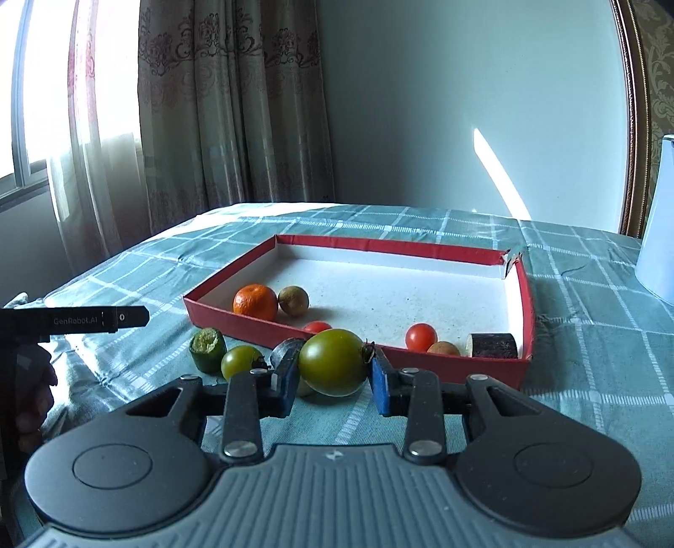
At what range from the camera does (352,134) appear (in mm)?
1270

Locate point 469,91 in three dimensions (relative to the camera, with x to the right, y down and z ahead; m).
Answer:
(0.477, -0.660, 0.886)

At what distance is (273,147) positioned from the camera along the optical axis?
1.104 meters

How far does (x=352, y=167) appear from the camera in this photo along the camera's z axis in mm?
1342

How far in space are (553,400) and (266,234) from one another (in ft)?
1.661

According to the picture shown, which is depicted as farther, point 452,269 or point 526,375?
point 452,269

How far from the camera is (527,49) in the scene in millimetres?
676

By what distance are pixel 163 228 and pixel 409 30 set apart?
3.817 feet

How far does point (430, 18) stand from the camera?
830 mm

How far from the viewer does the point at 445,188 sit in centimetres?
111.6

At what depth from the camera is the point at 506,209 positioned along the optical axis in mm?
983

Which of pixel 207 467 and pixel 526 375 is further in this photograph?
pixel 526 375

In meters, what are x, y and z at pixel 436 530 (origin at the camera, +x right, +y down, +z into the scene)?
(0.016, 0.039, 0.035)

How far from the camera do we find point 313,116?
1287 millimetres

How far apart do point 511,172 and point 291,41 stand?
101.9 cm

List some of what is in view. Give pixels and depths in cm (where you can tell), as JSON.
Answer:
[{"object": "pale blue container", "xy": [659, 219]}, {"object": "red shallow box", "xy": [527, 321], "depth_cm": 22.6}, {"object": "large green tomato", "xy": [333, 361], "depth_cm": 11.5}, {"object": "smaller green tomato", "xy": [241, 361], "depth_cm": 21.8}, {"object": "brown kiwi-like fruit", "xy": [294, 300], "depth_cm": 29.9}, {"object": "small tan fruit", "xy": [443, 349], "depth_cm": 21.6}]

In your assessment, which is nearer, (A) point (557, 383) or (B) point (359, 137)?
(A) point (557, 383)

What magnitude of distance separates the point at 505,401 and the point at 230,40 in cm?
126.0
